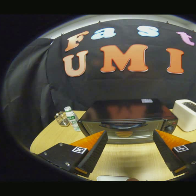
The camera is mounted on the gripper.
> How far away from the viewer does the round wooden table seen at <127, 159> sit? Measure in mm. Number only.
260
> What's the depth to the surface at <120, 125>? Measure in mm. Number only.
259
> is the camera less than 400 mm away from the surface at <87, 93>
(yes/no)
no
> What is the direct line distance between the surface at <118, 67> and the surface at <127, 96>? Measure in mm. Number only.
263
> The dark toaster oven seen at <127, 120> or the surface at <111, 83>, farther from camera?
surface at <111, 83>
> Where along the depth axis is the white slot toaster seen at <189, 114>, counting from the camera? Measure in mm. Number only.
232
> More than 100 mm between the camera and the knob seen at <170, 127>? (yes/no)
yes
